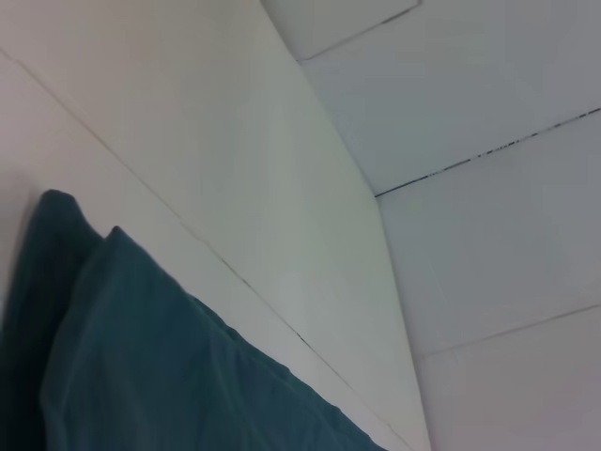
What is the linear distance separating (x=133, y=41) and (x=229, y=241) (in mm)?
172

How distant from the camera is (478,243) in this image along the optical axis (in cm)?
106.2

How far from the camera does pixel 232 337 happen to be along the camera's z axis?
0.421 metres

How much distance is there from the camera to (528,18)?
37.04 inches

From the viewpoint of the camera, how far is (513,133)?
1122 millimetres

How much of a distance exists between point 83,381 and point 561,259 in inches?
35.33

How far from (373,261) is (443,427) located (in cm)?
28.6

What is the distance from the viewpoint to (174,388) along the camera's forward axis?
0.327 m

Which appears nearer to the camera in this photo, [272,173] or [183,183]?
[183,183]

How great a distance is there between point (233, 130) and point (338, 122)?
528 millimetres

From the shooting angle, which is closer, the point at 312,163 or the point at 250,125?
the point at 250,125

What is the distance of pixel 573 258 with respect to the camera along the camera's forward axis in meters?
0.965

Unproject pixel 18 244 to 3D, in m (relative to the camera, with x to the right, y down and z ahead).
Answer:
(-0.128, 0.007, 0.268)

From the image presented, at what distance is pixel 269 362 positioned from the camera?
1.516 ft

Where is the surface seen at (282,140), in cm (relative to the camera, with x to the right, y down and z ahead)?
(-1.6, -11.3, 72.4)

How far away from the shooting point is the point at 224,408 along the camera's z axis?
0.374 meters

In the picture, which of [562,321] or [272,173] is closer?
[272,173]

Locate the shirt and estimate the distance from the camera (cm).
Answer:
(142, 357), 30.5 cm
